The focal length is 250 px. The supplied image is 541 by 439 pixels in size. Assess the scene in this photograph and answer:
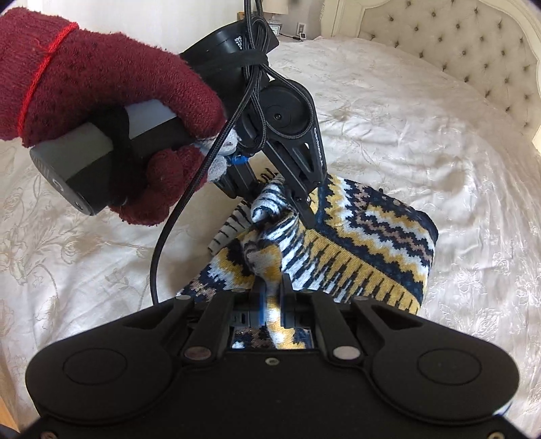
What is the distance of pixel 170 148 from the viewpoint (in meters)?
0.117

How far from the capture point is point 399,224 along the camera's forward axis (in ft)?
0.872

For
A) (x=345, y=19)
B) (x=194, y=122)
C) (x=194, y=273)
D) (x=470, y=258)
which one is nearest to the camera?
(x=194, y=122)

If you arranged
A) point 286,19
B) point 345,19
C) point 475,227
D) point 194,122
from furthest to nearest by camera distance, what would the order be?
point 286,19, point 345,19, point 475,227, point 194,122

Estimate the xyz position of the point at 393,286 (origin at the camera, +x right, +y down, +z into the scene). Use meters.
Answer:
(0.109, 0.059, 0.207)

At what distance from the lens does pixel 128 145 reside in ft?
0.320

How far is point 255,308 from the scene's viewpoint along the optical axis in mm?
102

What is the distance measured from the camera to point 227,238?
0.865 feet

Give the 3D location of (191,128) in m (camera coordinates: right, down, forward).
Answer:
(-0.041, -0.047, 0.117)

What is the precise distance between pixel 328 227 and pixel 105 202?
20.2cm

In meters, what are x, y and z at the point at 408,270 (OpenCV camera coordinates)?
(0.133, 0.048, 0.221)

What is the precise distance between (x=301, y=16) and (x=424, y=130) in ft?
4.888

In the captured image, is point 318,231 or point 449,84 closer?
point 318,231

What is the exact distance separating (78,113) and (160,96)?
1.58 inches

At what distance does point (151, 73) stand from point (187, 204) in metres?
0.214

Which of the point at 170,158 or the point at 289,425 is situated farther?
the point at 170,158

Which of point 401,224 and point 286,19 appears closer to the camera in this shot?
point 401,224

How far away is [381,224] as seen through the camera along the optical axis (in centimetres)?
26.3

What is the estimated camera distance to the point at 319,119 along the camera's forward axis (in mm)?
464

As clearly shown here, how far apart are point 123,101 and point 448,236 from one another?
16.05 inches

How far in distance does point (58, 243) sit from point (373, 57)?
51.66 inches

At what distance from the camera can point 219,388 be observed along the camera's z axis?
45mm

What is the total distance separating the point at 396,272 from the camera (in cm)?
21.9
